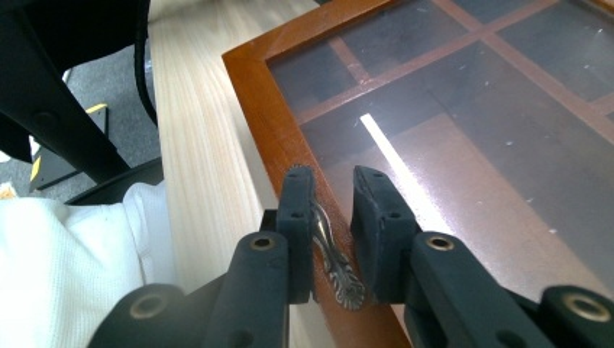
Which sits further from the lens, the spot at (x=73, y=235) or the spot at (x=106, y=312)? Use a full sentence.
Of the spot at (x=106, y=312) and the spot at (x=73, y=235), the camera is farther from the spot at (x=73, y=235).

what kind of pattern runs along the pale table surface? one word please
woodgrain

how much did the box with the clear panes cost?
can't tell from the photo

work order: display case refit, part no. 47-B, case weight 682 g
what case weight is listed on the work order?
the listed case weight is 682 g.

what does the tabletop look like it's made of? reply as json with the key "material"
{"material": "wood"}

